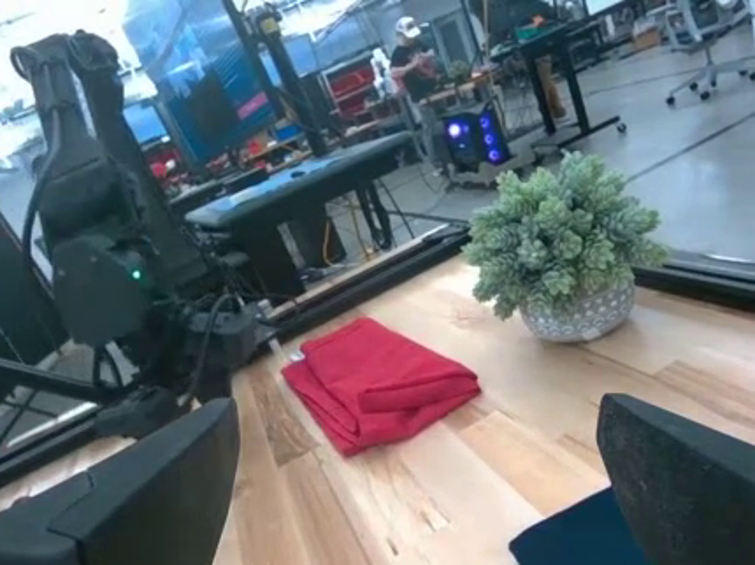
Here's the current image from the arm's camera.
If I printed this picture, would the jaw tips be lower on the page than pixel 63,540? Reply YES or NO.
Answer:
NO
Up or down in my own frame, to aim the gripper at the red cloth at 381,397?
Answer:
Down
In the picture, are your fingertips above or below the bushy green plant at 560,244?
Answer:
Below
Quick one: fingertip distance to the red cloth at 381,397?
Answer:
~357 mm
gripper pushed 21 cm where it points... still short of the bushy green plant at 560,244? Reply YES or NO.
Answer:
YES
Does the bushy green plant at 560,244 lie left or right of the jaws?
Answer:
Right
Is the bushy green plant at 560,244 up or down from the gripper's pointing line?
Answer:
Down
